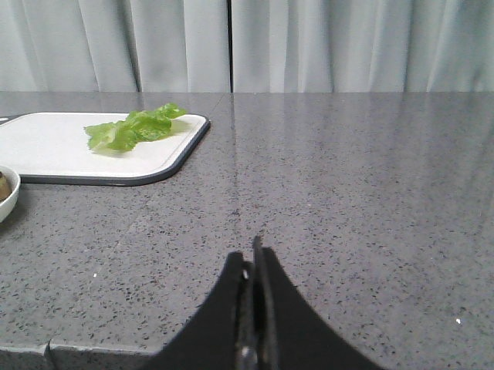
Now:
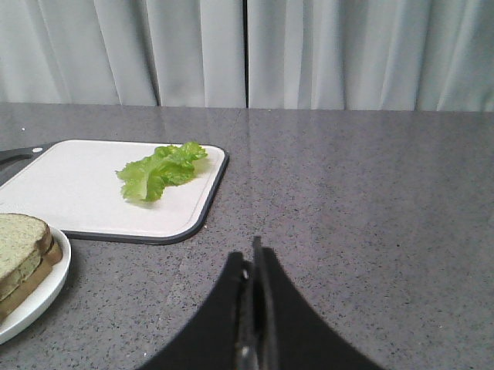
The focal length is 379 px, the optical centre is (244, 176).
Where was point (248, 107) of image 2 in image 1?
[233, 91]
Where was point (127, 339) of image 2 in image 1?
[76, 262]
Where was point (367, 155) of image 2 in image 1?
[357, 122]
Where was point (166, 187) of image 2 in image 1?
[139, 142]
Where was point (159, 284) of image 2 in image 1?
[122, 216]
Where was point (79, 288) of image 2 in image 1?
[26, 221]
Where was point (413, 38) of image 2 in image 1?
[399, 15]
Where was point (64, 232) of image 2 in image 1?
[17, 175]
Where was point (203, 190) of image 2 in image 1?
[180, 144]
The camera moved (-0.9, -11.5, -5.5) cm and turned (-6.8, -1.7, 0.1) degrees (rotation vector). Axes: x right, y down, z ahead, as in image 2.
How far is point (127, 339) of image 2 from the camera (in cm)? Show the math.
Match in image 1: (76, 262)
Lens distortion: small
With the camera's turn undone = (76, 262) rotated by (6.8, 1.7, -0.1) degrees = (92, 215)
Parallax in y = 215 - 339 = -124 px
Pixels from centre = 215 - 176 = 39 px
Depth = (focal length * move down - pixels from centre * move ahead) / parallax = (379 * (-11.5) - 39 * (-5.5)) / (-124) = (-4358.5 - (-214.5)) / (-124) = -4144 / (-124) = 33.4 cm
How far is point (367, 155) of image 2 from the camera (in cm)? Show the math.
Match in image 1: (357, 122)
Lens distortion: small
With the camera's turn undone = (357, 122) rotated by (6.8, 1.7, -0.1) degrees = (372, 74)
Parallax in y = 74 - 155 = -81 px
Pixels from centre = 74 - 176 = -102 px
Depth = (focal length * move down - pixels from centre * move ahead) / parallax = (379 * (-11.5) - (-102) * (-5.5)) / (-81) = (-4358.5 - 561) / (-81) = -4919.5 / (-81) = 60.7 cm
